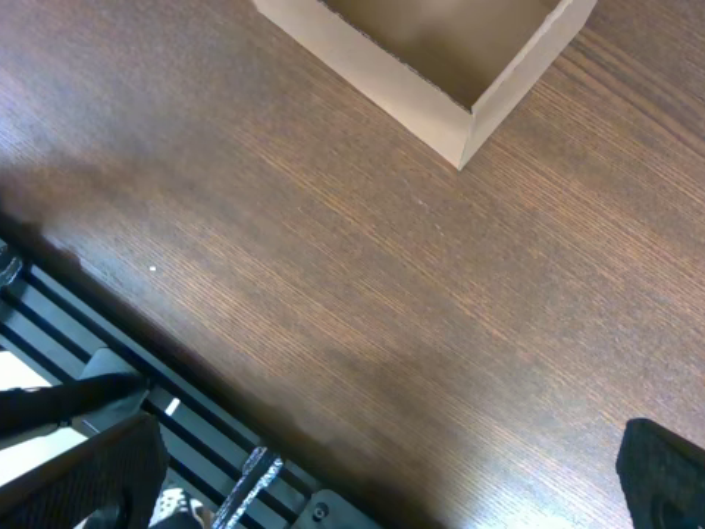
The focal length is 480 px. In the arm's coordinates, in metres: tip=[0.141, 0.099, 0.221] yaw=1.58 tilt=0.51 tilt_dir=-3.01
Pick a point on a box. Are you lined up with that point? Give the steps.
Box: at (445, 59)
Where the gripper would land: (417, 339)
Gap right in the image ≈ 0.019 m
Gap up in the image ≈ 0.198 m
Image right, in the arm's axes = (cos(yaw), sin(yaw)) = (cos(1.58), sin(1.58)) = (-0.009, 1.000)
Image up, in the arm's axes = (-sin(yaw), cos(yaw)) = (-1.000, -0.009)
Move = gap right × image right + gap up × image up = 0.019 × (-0.009, 1.000) + 0.198 × (-1.000, -0.009) = (-0.198, 0.017) m
Target = tip + move = (0.141, 0.099) + (-0.198, 0.017) = (-0.057, 0.116) m
Distance to move = √((-0.198)² + 0.017²) = 0.199 m
Lined up (within 0.02 m)? 0.199 ≥ 0.02, so no
